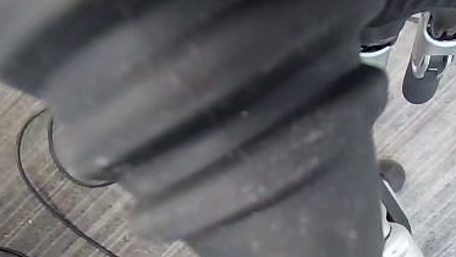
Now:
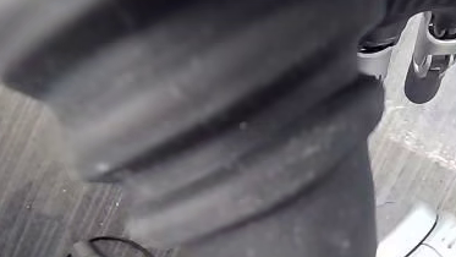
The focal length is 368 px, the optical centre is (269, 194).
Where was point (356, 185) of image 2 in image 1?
on the gripper
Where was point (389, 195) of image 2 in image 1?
out of view
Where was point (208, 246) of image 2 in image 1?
on the gripper
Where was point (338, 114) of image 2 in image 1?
on the gripper
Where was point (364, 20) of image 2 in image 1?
on the gripper
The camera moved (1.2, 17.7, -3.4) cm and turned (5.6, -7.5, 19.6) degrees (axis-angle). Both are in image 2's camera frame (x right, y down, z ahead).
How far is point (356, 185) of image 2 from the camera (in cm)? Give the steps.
In image 1: it moves with the camera, so can't triangulate
Estimated depth ~ 6.2 cm
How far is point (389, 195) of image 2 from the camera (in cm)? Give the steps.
In image 1: out of view, so can't triangulate
Estimated depth ~ 54.4 cm
